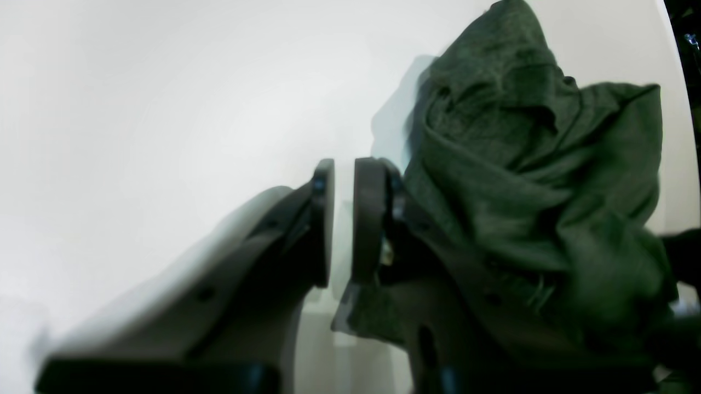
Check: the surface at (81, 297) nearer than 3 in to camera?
No.

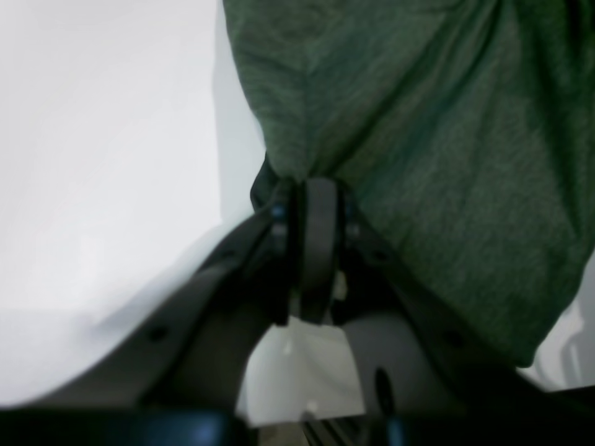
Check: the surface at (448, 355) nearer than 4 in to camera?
Yes.

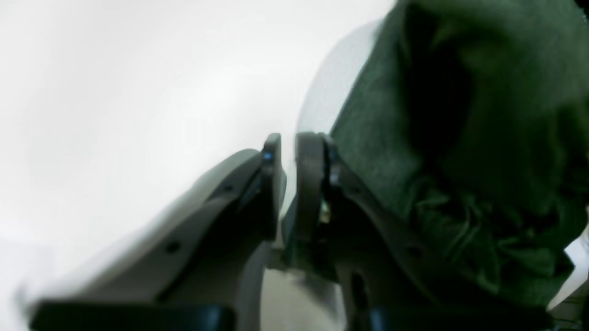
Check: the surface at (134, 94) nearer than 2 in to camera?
No.

